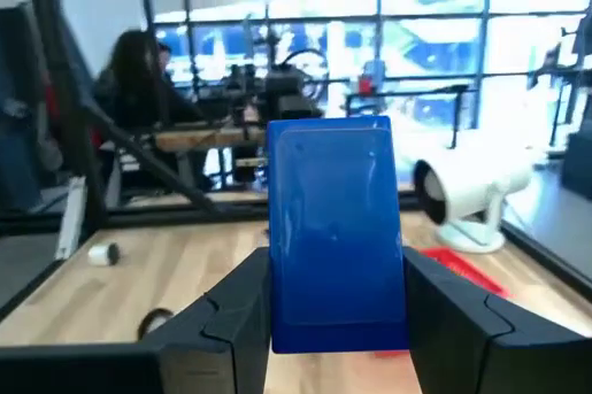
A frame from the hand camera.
**How wide is the blue block where the fingers would close on it in meters? Just the number.**
0.032

**Work out how far the blue block is from the camera's viewpoint. In meters, please. Just the number.**
0.093

**How long is the blue block from one end to the other in meters? Just the number.**
0.059

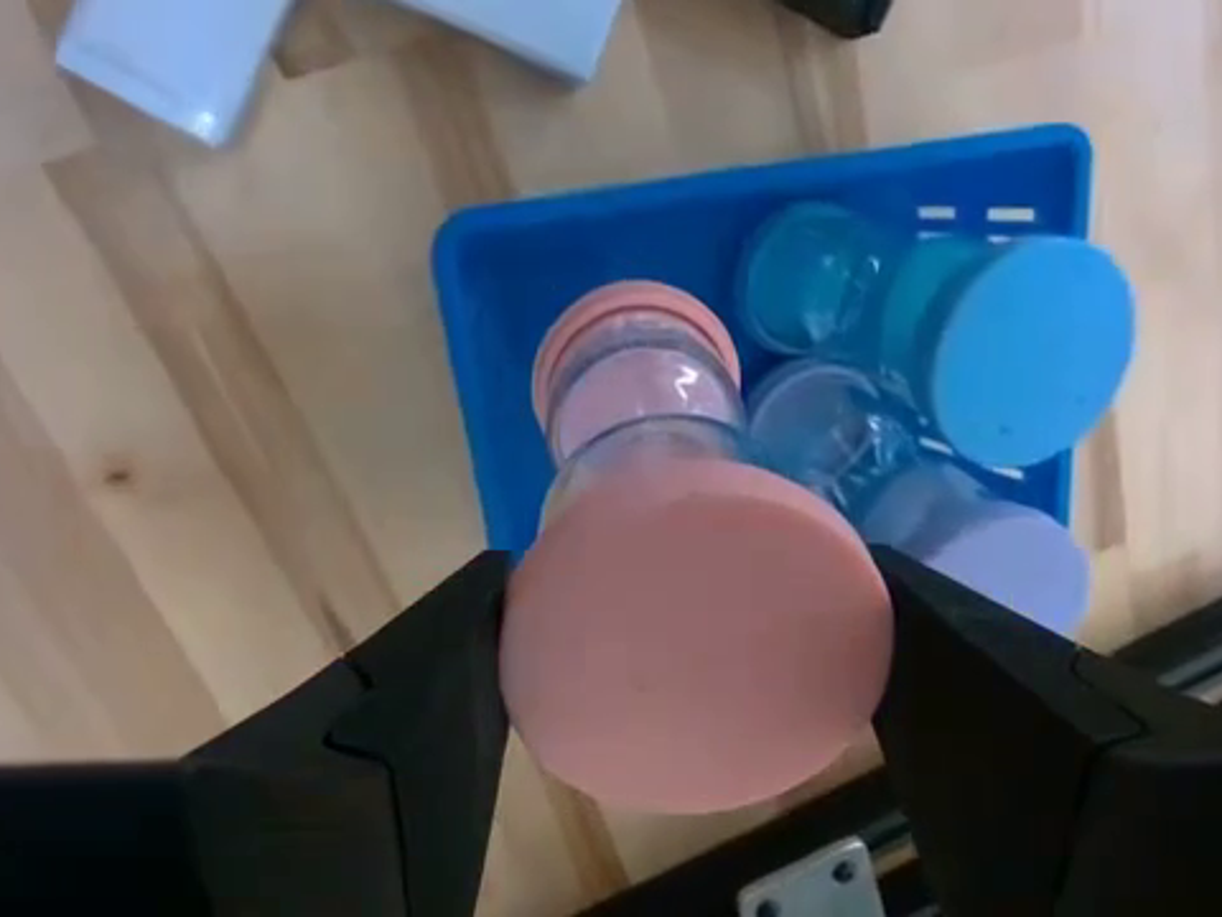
**How wide is the pink sand timer where the fingers would close on it in meters? Just the number.**
0.037

**Work out how far the pink sand timer is from the camera's viewpoint. In meters, please. Just the number.**
0.087

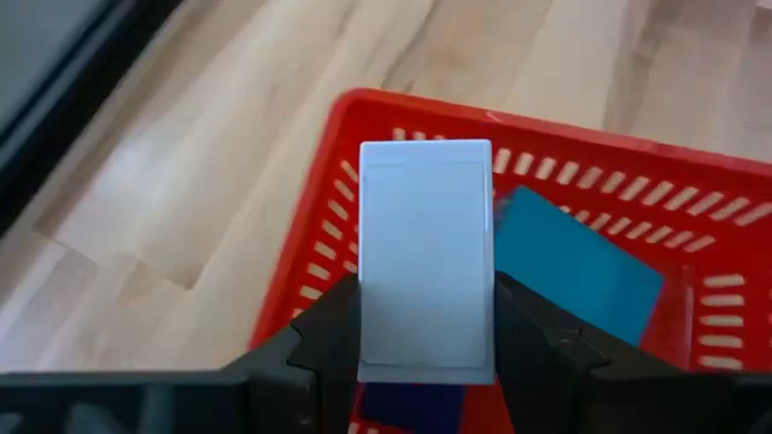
**How wide is the white block where the fingers would close on it in meters? Just the number.**
0.034

**Work out how far the white block is from the camera's viewpoint. In meters, please. Just the number.**
0.098

